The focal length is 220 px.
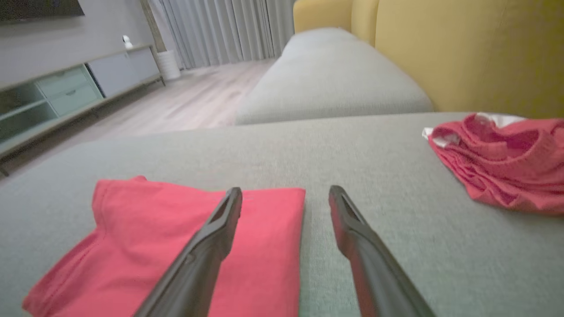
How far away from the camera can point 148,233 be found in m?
0.187

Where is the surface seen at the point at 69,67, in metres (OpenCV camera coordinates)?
(-1.719, -0.880, 1.660)

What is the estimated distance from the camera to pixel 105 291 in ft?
0.537

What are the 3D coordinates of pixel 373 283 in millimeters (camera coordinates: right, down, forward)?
(26, 31, 62)

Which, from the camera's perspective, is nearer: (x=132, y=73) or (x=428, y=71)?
(x=428, y=71)

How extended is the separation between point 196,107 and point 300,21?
1603mm

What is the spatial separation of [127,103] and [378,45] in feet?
8.189

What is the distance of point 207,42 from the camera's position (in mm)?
3387

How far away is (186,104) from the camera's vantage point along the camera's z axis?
6.403 feet

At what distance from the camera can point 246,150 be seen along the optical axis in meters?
0.334

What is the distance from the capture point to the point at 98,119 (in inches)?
79.42

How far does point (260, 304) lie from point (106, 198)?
185 millimetres

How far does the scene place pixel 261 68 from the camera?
280.6 cm

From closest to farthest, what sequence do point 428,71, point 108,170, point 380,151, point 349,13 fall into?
point 380,151
point 108,170
point 428,71
point 349,13

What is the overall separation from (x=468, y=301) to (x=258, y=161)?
0.251m

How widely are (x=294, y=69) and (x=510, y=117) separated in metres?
0.683

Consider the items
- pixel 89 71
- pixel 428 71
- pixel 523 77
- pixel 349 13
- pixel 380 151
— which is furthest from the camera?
pixel 349 13

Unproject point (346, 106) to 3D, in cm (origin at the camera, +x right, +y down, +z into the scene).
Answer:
(16.4, -17.8, 55.1)

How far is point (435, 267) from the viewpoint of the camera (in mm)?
164

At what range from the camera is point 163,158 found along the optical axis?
14.08 inches

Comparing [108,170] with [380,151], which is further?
[108,170]

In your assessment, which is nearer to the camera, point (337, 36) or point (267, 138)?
point (267, 138)

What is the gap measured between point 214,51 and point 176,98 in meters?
1.765
